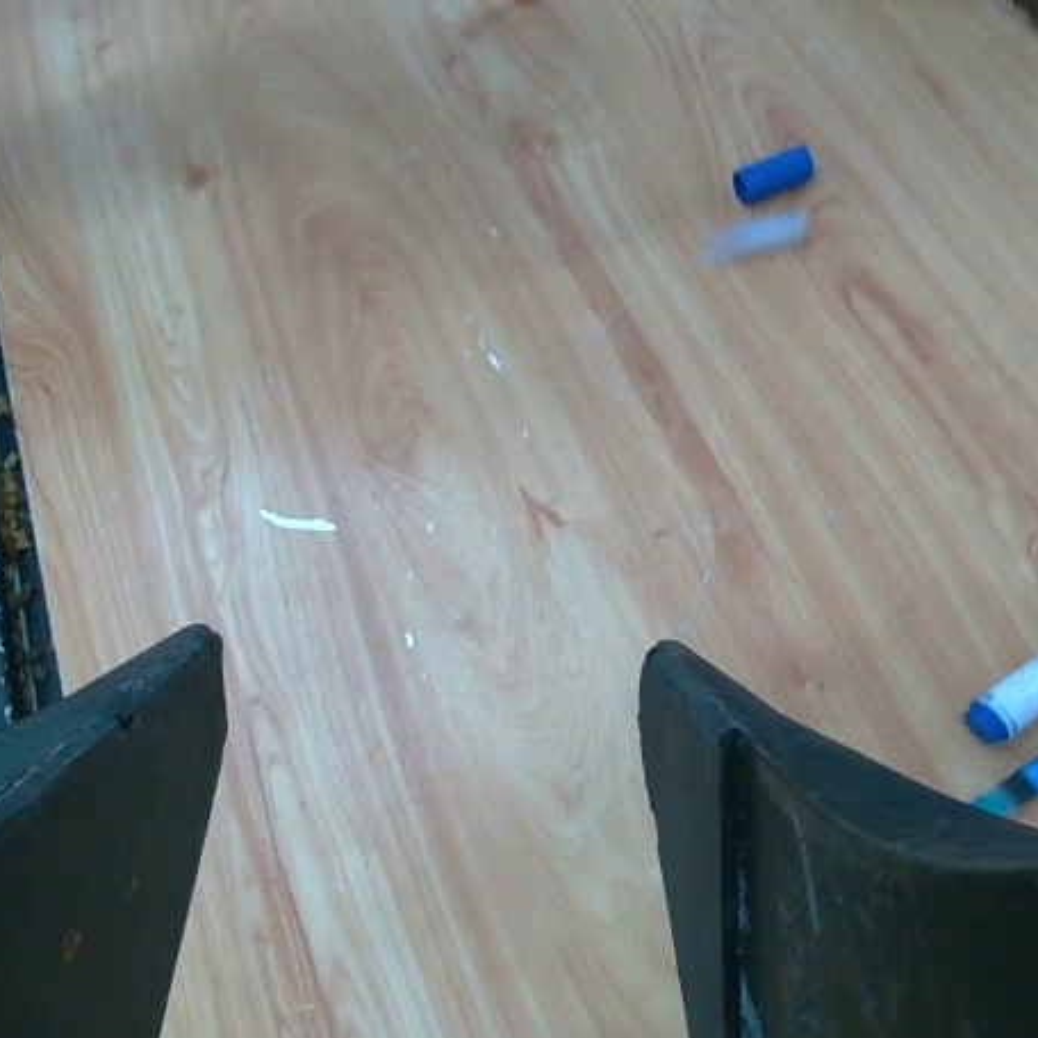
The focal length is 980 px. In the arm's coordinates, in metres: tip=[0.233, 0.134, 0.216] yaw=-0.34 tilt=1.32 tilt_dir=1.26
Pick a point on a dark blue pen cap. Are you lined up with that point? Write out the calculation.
Dark blue pen cap: at (781, 171)
Where the gripper would land if lowered straight down: (529, 845)
Gap right in the image ≈ 0.117 m
Gap up in the image ≈ 0.270 m
Image right, in the arm's axes = (cos(yaw), sin(yaw)) = (cos(-0.34), sin(-0.34)) = (0.943, -0.333)
Image up, in the arm's axes = (-sin(yaw), cos(yaw)) = (0.333, 0.943)
Move = gap right · image right + gap up · image up = 0.117 · (0.943, -0.333) + 0.270 · (0.333, 0.943) = (0.200, 0.216) m
Target = tip + move = (0.233, 0.134) + (0.200, 0.216) = (0.433, 0.350) m
Length of the move = √(0.200² + 0.216²) = 0.294 m
Lined up (within 0.02 m)? 0.294 ≥ 0.02, so no
